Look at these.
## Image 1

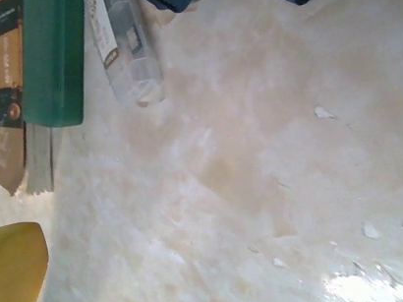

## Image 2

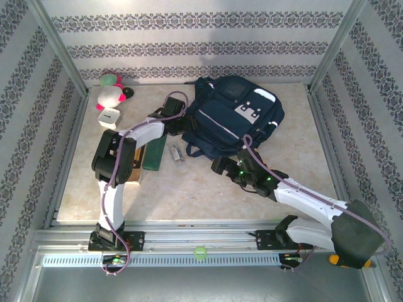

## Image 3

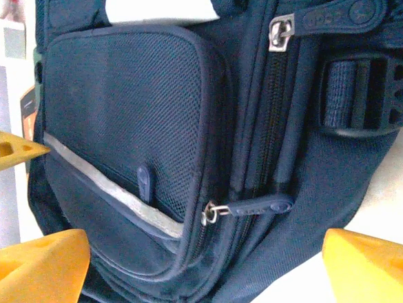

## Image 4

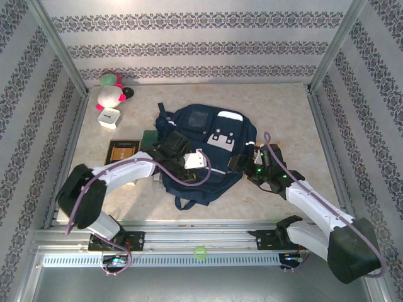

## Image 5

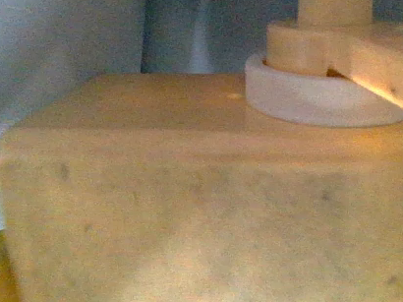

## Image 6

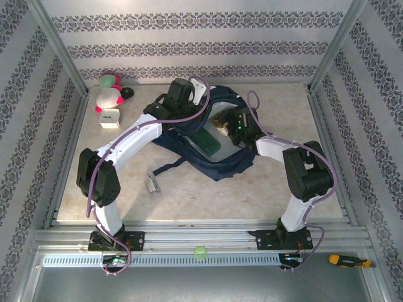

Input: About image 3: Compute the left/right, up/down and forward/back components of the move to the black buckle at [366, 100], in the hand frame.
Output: Right 0.061 metres, up 0.042 metres, forward 0.029 metres
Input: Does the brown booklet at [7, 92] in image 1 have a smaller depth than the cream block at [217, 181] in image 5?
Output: No
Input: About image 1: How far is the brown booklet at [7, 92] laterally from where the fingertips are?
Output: Left 0.244 metres
